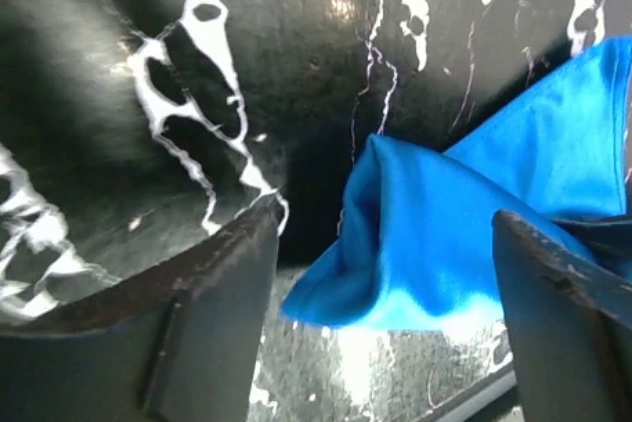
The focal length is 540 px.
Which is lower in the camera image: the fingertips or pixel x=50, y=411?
In the camera image, pixel x=50, y=411 appears lower than the fingertips.
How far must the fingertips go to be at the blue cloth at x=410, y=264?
Looks like 0.7 in.
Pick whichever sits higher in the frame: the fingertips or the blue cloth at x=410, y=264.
The fingertips are higher in the frame.
